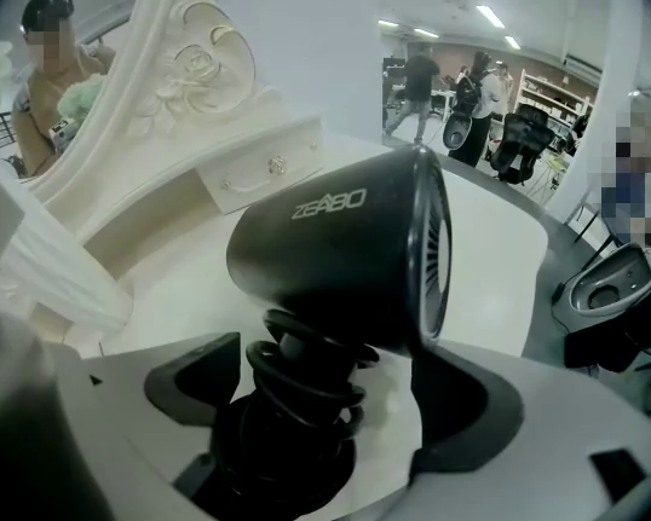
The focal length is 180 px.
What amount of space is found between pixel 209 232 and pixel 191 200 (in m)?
0.10

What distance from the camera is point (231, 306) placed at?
15.1 cm

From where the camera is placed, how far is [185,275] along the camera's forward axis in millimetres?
176

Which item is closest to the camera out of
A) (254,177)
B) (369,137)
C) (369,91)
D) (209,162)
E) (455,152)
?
(209,162)

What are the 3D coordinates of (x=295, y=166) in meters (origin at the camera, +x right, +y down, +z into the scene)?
(-0.039, -0.122, 0.217)

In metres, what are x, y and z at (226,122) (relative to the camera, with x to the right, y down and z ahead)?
(-0.156, -0.214, 0.221)

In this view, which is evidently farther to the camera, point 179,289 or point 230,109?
point 230,109

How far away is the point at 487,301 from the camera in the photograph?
124 millimetres

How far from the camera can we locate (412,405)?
9.6 cm

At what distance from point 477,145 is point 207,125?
2.66 m

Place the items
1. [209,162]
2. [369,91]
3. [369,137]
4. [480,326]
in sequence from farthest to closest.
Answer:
[369,137] > [369,91] > [209,162] > [480,326]

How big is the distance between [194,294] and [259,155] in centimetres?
16.6

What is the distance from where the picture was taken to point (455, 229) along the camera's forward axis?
0.553 feet

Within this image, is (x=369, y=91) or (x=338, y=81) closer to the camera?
(x=338, y=81)

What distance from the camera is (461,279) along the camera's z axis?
139mm

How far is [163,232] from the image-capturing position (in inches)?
8.91

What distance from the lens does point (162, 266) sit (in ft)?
0.62

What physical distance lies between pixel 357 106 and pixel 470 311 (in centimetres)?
46.9

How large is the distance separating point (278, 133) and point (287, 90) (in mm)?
166

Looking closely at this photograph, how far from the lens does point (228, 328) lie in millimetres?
141

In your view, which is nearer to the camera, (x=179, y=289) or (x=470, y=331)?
(x=470, y=331)

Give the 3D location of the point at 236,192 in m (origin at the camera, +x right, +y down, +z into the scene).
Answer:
(-0.110, -0.082, 0.203)

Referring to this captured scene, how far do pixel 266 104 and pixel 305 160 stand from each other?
0.14 metres
